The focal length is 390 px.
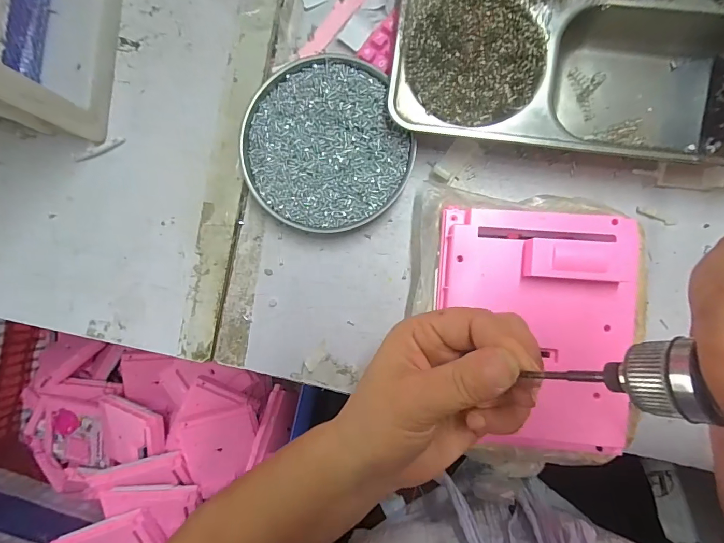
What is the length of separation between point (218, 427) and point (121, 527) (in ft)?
0.68

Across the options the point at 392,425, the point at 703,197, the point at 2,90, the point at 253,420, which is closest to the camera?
the point at 392,425

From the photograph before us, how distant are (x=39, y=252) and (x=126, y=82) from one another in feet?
0.55

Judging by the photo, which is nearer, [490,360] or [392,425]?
[490,360]

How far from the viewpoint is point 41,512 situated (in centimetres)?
97.2

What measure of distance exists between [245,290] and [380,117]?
0.18m

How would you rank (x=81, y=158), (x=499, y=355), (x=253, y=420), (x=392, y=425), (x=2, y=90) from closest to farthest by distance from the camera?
(x=499, y=355) < (x=392, y=425) < (x=2, y=90) < (x=81, y=158) < (x=253, y=420)

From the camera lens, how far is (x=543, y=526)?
0.810 feet

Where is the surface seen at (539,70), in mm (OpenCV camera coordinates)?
(127, -143, 278)

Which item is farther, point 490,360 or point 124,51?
point 124,51

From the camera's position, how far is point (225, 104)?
32.9 centimetres

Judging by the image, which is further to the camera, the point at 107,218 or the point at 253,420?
the point at 253,420

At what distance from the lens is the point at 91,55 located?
325 millimetres

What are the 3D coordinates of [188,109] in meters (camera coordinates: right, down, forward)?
(-0.147, -0.137, 0.330)

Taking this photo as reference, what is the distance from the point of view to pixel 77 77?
1.045 ft

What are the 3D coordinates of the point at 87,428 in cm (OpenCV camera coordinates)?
(-56.6, 32.4, 80.6)

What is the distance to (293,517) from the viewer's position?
0.24m

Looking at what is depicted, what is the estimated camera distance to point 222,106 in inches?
12.94

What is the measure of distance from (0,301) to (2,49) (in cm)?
21.4

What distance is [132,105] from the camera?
337 mm

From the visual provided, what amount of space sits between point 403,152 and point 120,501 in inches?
29.69

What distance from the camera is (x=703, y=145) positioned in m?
0.30

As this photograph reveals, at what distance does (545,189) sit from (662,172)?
0.288ft
